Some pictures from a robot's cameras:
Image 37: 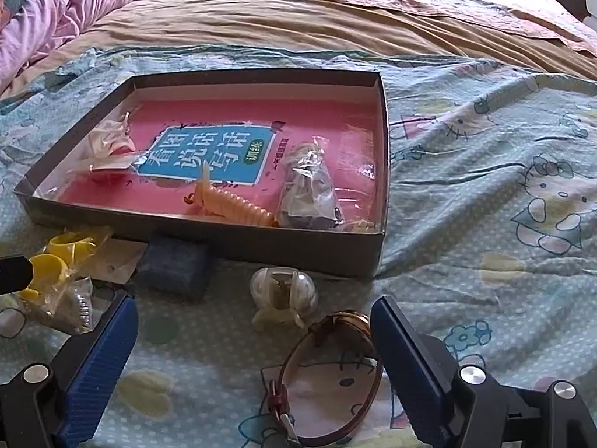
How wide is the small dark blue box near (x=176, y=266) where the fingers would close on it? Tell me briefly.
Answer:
Probably around 1.8 inches.
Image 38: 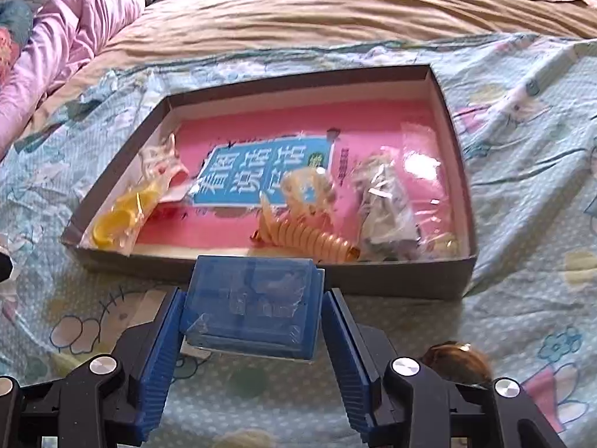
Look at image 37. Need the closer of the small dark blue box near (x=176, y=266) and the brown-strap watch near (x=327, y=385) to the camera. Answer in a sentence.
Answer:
The brown-strap watch is closer.
